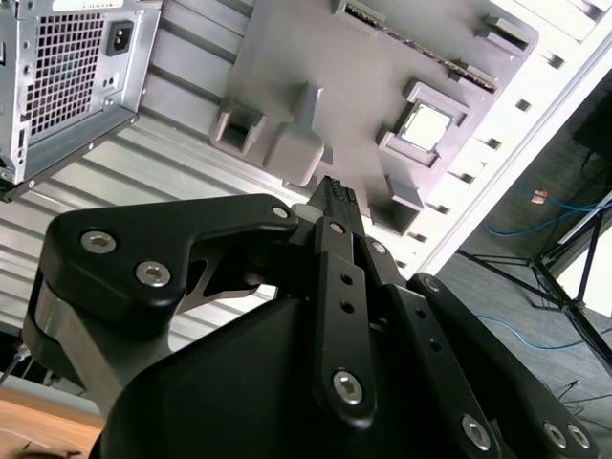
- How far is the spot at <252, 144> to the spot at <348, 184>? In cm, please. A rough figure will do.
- about 10 cm
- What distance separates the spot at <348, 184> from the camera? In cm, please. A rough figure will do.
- about 38 cm
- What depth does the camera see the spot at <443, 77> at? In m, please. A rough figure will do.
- about 0.32 m
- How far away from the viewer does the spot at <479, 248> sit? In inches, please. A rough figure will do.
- about 56 in
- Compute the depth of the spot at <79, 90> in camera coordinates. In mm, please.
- about 266 mm
